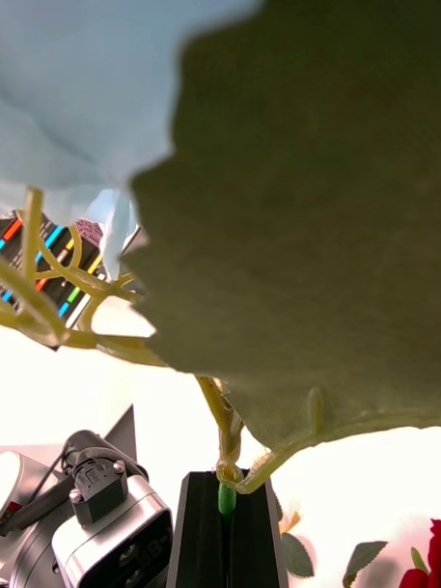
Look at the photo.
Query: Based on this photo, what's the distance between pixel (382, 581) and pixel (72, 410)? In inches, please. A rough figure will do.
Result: 99
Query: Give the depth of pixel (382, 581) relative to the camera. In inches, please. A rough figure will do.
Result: 12
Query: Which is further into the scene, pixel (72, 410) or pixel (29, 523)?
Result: pixel (72, 410)
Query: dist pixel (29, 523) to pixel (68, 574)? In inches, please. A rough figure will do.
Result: 6
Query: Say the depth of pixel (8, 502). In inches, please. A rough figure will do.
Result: 10
